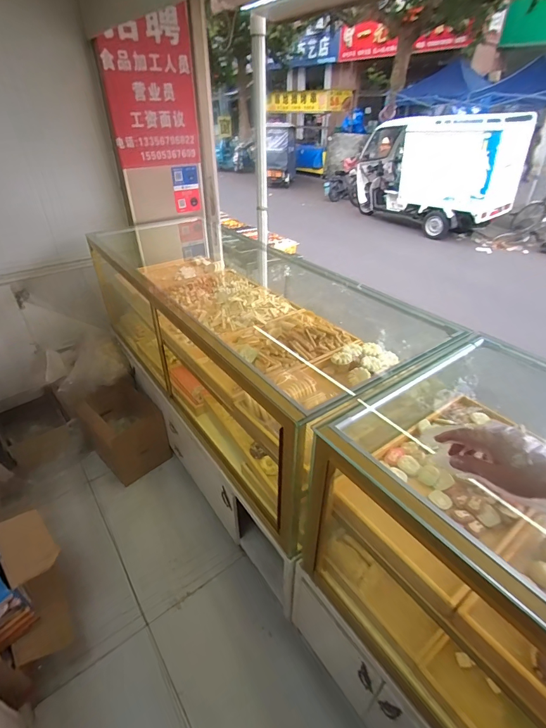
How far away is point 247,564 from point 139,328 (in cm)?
112.2

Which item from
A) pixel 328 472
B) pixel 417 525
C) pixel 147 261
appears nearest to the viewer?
pixel 417 525

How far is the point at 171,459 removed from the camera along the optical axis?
5.425ft

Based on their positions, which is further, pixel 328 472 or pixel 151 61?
pixel 151 61

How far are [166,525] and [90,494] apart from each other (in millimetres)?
382

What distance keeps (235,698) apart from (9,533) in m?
0.791

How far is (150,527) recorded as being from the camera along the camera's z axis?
4.757 feet

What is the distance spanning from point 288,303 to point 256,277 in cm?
97.4

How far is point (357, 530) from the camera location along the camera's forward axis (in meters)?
0.781

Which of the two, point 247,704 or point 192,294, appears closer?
point 247,704

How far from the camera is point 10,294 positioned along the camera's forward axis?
64.09 inches

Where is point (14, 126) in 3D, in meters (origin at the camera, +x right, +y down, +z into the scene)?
(-1.013, -0.928, 1.440)

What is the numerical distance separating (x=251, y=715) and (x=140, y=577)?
545 mm

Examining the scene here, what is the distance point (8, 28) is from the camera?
128.2 cm

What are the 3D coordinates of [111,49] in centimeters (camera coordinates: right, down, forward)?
(-60.0, -117.4, 137.1)

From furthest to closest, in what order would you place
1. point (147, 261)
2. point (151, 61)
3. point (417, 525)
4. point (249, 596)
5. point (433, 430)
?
point (147, 261), point (151, 61), point (249, 596), point (433, 430), point (417, 525)

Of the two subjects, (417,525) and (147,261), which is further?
(147,261)

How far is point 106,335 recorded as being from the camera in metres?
1.833

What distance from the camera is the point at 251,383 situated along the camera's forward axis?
2.744 ft

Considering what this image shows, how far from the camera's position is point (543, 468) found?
1.246 ft

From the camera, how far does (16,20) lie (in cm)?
127.6

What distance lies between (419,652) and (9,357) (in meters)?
1.887

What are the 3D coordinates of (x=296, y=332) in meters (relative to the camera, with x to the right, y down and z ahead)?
(0.082, -0.112, 1.311)
